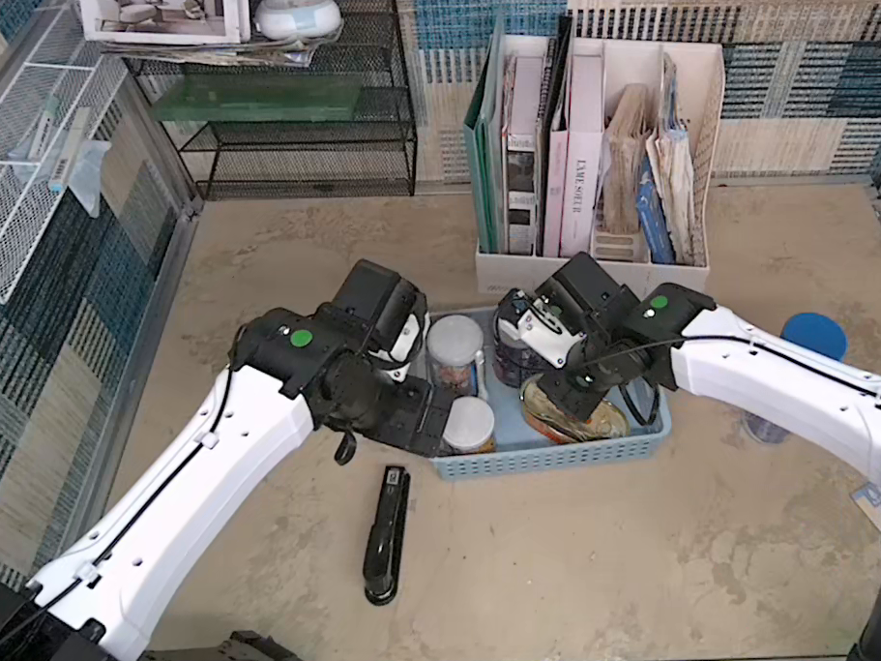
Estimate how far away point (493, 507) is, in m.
0.90
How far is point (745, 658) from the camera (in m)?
0.80
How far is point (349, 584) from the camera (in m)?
0.83
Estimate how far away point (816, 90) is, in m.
1.14
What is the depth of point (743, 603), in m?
0.83
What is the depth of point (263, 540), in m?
0.87
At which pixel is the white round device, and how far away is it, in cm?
(291, 15), 87.1 cm
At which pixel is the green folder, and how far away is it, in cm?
(484, 125), 86.6 cm
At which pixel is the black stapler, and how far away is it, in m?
(384, 554), 0.819 m
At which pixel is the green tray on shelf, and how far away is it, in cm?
(289, 98), 104.1 cm
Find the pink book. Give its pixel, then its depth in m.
(573, 228), 1.054 m
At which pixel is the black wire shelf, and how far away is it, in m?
(315, 98), 1.048 m
